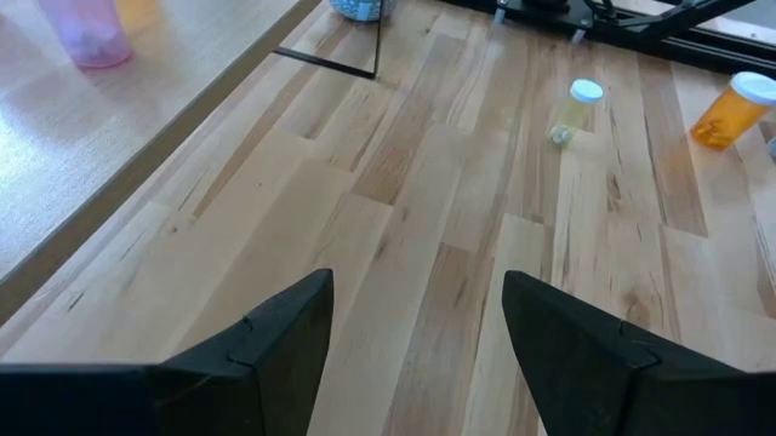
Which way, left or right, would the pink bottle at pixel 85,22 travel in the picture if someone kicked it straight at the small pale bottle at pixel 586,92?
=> Right.
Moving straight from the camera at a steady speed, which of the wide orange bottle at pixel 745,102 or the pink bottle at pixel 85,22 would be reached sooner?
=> The pink bottle.
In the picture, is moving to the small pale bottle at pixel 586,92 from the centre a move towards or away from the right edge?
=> Towards.
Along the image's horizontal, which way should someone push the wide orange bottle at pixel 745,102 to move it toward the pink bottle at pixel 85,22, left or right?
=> Left.
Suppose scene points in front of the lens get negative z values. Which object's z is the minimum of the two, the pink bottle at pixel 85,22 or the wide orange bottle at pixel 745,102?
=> The wide orange bottle.
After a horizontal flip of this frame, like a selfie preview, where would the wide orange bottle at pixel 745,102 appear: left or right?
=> Left.
